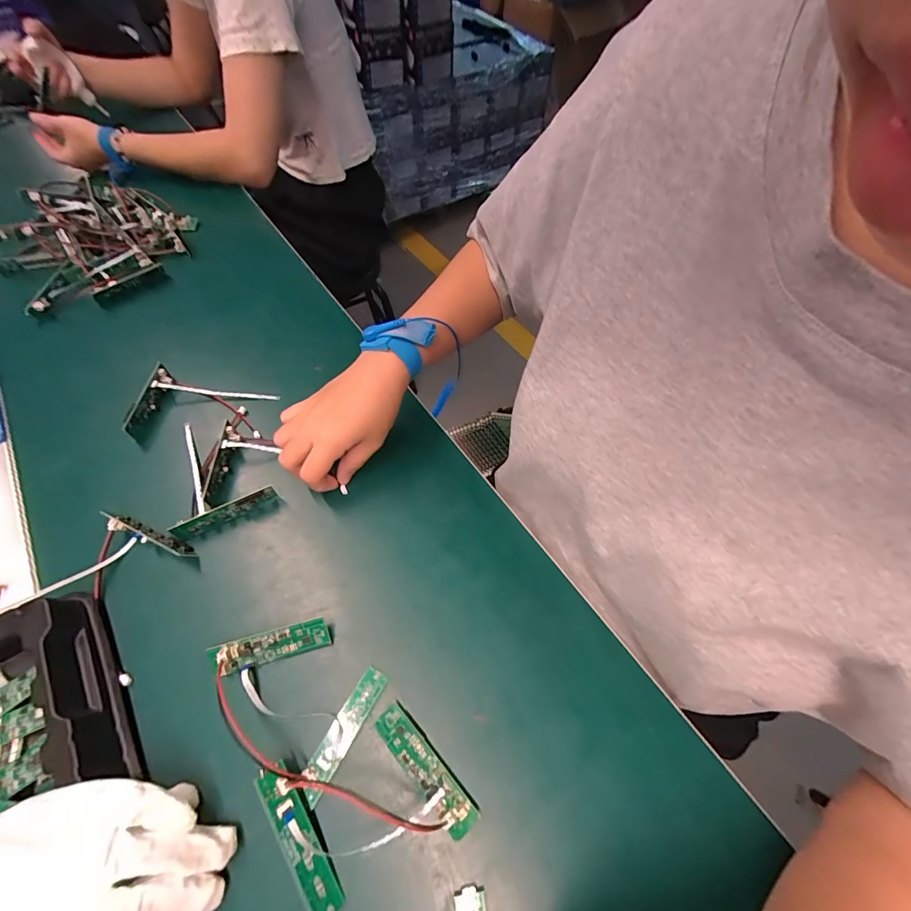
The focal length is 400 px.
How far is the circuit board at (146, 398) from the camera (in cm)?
39.7
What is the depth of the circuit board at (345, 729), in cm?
27.2
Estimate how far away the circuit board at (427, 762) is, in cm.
25.9
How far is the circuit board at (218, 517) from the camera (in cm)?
34.1
